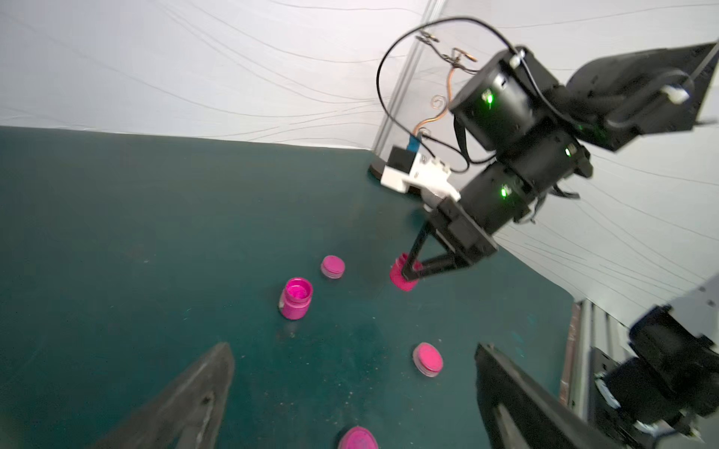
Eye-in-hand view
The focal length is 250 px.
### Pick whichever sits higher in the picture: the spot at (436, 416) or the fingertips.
the fingertips

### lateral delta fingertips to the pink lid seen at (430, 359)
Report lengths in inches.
3.5 in right

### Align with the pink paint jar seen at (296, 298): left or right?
left

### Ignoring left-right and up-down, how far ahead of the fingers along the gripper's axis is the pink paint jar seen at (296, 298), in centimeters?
approx. 15.1 cm

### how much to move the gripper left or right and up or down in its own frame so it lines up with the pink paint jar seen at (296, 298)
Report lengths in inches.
2.6 in left and 4.5 in down

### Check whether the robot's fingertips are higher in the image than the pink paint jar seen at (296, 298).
no

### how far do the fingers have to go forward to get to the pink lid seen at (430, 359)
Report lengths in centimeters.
approx. 13.1 cm

